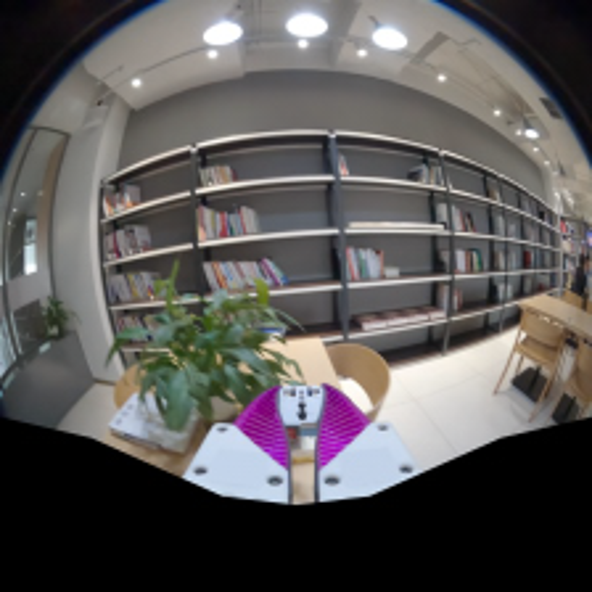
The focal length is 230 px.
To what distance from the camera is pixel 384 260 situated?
2013 mm

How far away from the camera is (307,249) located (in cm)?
196.2

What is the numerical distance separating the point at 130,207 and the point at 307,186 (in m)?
1.622

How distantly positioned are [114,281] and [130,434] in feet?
6.413

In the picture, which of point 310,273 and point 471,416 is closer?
point 471,416

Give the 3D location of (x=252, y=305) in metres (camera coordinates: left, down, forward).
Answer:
(0.079, 0.018, 0.410)

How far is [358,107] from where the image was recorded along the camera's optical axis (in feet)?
5.488

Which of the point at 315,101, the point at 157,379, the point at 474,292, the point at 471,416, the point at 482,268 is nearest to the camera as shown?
the point at 157,379

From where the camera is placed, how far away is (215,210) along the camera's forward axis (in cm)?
181.8

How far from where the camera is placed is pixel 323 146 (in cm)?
173.4

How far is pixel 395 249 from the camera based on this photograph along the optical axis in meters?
1.998

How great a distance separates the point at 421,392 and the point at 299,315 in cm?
124.9

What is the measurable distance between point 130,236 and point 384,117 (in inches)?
107.68

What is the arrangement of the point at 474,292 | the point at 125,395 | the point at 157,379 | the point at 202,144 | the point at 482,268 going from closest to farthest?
the point at 157,379
the point at 125,395
the point at 202,144
the point at 482,268
the point at 474,292

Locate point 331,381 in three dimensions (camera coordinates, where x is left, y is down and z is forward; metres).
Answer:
(-0.104, 0.256, 0.647)

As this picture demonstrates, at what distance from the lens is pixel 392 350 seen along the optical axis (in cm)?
218.8

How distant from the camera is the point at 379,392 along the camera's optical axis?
69.9 cm

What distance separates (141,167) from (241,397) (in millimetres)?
2207

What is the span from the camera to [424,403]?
137.5cm

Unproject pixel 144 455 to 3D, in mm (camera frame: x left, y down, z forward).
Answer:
(350, 368, 331)

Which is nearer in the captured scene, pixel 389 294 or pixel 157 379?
pixel 157 379

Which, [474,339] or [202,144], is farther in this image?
[474,339]

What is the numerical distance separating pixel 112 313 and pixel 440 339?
11.332ft
